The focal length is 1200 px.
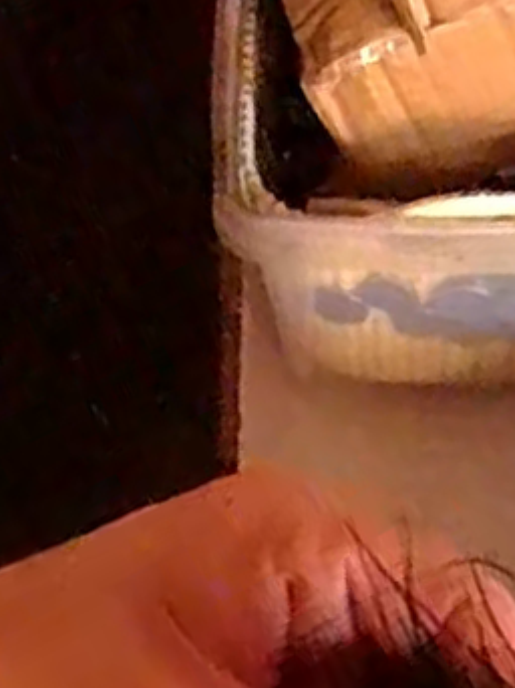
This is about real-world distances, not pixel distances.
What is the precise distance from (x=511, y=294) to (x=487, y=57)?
0.075m

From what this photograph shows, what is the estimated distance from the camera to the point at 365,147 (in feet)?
1.289

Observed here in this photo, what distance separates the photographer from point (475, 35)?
0.351 m

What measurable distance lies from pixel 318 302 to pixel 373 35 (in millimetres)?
90

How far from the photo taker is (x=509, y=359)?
418 millimetres

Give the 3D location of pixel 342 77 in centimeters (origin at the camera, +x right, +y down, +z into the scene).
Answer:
(2.6, -8.1, 36.1)

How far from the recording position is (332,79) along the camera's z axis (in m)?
0.361

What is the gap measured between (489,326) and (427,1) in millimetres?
111

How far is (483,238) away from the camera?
1.164 ft

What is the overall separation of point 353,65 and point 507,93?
5.4 centimetres

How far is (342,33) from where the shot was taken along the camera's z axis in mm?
354

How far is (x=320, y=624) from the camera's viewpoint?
0.195 m

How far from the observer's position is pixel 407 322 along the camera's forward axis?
0.399 metres

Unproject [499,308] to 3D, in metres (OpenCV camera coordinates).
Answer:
(0.079, -0.012, 0.386)

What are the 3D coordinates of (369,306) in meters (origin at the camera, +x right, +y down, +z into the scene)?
(0.037, -0.012, 0.395)

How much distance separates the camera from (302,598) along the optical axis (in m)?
0.195

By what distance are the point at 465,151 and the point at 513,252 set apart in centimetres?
6.0
